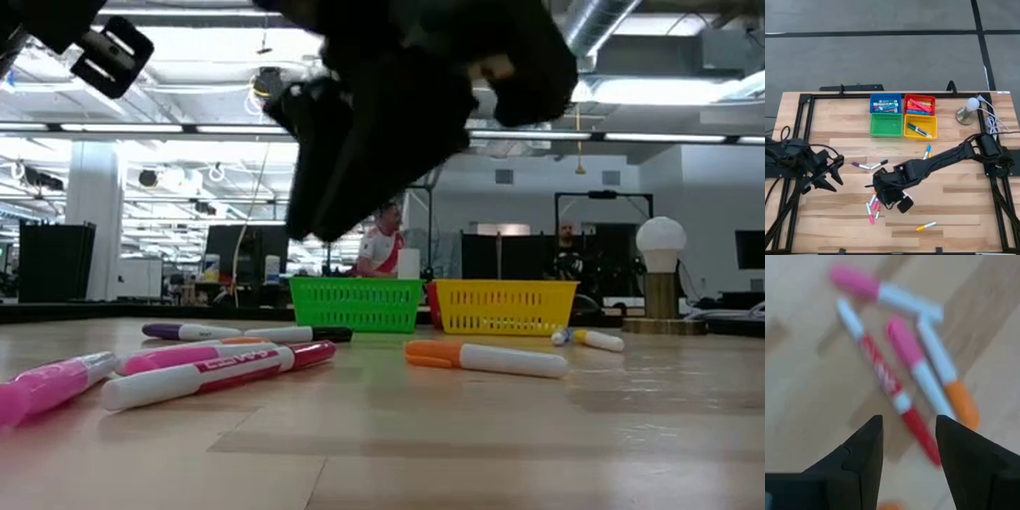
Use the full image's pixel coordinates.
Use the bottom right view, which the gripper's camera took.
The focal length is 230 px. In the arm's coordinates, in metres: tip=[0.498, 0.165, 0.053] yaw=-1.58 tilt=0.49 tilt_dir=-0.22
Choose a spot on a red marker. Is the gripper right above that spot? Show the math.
Red marker: pixel (887, 385)
Going straight down, the gripper lands at: (892, 418)
Error right in the image ≈ -0.004 m
Error up in the image ≈ 0.023 m
Image right, in the arm's axes = (cos(yaw), sin(yaw)) = (cos(-1.58), sin(-1.58)) = (-0.009, -1.000)
Image up, in the arm's axes = (-sin(yaw), cos(yaw)) = (1.000, -0.009)
Move = error right × image right + error up × image up = -0.004 × (-0.009, -1.000) + 0.023 × (1.000, -0.009) = (0.023, 0.004) m
New position = tip + move = (0.498, 0.165) + (0.023, 0.004) = (0.521, 0.169) m
Distance to move = √(0.023² + 0.004²) = 0.023 m
Lined up (within 0.02 m)? 0.023 ≥ 0.02, so no
